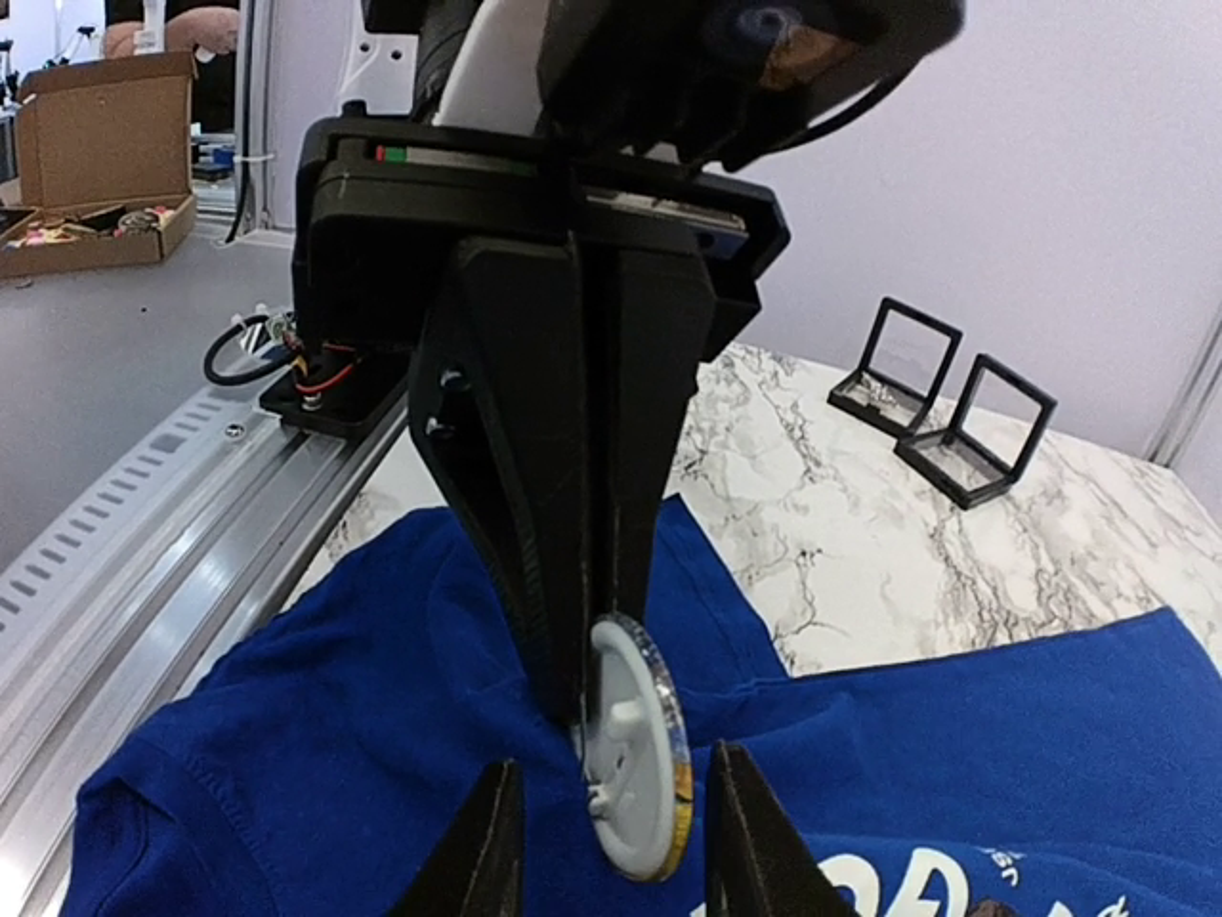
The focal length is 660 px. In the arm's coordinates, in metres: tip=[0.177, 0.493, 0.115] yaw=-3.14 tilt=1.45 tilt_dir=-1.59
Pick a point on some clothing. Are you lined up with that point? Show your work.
Clothing: pixel (1037, 778)
Where the gripper would land if lowered vertically: (602, 788)
Gap right in the image ~ 0.202 m
Gap up in the image ~ 0.050 m
Image right, in the arm's axes = (cos(yaw), sin(yaw)) = (cos(-3.14), sin(-3.14)) = (-1.000, -0.002)
Image up, in the arm's axes = (-sin(yaw), cos(yaw)) = (0.002, -1.000)
Move = gap right * image right + gap up * image up = 0.202 * (-1.000, -0.002) + 0.050 * (0.002, -1.000) = (-0.202, -0.050) m
Goal = tip + move = (0.177, 0.493) + (-0.202, -0.050) = (-0.025, 0.443) m
Length of the move = sqrt((-0.202)**2 + (-0.050)**2) = 0.208 m
Lined up (within 0.02 m)? 0.208 >= 0.02, so no
